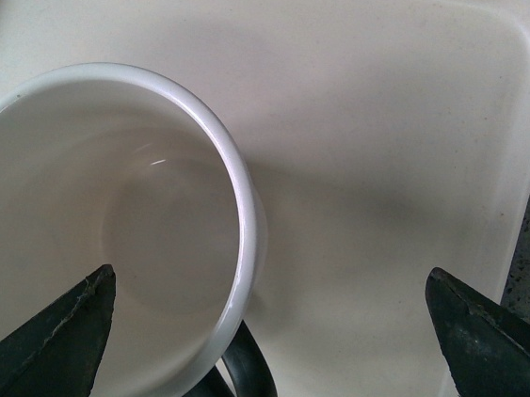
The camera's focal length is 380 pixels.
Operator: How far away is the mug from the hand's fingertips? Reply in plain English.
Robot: It measures 3 inches.
